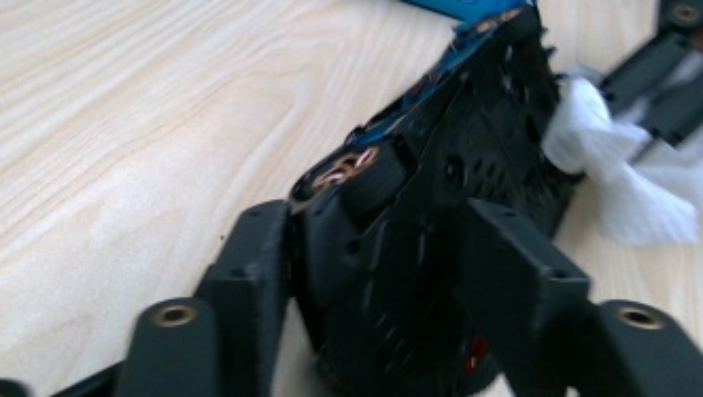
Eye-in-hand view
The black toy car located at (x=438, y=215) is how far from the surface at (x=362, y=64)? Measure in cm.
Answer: 14.2 cm
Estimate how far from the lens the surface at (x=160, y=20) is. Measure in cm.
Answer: 20.7 cm
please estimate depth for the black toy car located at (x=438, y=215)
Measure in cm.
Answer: 10.1 cm
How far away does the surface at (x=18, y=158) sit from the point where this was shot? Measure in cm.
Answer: 14.2 cm
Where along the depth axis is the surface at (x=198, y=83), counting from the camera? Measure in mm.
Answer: 186 mm
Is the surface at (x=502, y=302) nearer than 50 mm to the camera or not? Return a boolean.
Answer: false
